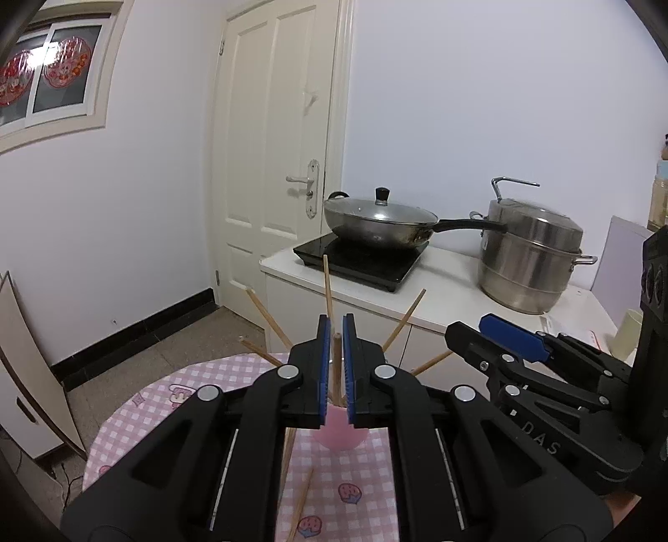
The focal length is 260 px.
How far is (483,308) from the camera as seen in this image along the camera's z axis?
50.8cm

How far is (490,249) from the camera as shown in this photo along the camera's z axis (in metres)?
0.538

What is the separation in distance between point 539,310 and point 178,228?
1.763 meters

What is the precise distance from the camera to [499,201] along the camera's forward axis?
21.17 inches

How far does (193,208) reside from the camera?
1.451 m

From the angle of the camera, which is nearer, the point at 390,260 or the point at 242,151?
the point at 390,260

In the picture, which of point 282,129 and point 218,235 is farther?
point 218,235

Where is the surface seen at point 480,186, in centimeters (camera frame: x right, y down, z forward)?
(48.6, -23.8, 75.4)

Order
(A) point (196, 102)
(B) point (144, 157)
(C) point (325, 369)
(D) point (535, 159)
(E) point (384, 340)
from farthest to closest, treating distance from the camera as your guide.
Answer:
(A) point (196, 102) → (B) point (144, 157) → (D) point (535, 159) → (E) point (384, 340) → (C) point (325, 369)

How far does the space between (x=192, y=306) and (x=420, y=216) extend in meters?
1.601

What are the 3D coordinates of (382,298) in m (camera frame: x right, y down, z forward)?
(0.096, 0.086, 0.528)

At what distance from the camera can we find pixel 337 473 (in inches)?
9.24

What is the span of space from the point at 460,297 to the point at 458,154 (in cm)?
50.3

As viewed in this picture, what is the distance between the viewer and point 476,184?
29.89 inches

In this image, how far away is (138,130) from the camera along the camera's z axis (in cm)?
96.6

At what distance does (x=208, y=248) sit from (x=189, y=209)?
0.308m

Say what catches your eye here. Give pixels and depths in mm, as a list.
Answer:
- cup [340, 438]: 256 mm

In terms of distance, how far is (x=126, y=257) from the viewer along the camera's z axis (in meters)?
1.111
